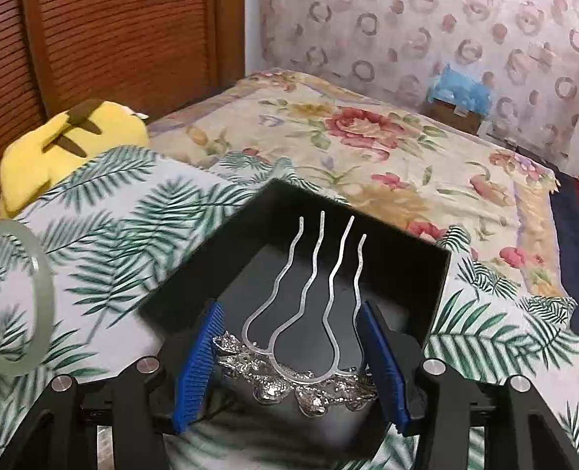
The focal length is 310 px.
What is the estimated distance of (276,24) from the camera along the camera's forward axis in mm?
1745

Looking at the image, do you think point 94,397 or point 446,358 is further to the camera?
point 446,358

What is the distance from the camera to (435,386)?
0.067 m

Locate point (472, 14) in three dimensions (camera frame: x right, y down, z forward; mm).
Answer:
(1028, -1236, 1146)

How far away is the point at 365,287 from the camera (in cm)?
20.7

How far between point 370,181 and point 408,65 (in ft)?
4.250

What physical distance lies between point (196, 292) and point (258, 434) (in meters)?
0.092

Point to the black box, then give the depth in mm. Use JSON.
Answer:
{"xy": [413, 272], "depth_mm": 183}

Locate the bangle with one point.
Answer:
[14, 301]

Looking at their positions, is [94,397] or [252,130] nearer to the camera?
[94,397]

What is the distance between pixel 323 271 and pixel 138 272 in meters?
0.143

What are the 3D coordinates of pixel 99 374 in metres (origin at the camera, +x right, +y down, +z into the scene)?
(-0.126, 0.093, 0.160)

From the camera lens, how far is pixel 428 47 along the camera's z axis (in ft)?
4.680

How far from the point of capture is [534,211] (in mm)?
733

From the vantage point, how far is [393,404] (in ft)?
0.226

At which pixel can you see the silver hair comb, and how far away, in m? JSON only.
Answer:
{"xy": [313, 396], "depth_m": 0.098}

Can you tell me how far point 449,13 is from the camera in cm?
121.6

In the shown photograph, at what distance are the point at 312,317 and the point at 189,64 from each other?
114.2 cm

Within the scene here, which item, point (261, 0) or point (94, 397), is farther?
point (261, 0)

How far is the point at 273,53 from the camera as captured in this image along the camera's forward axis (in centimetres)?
192.4
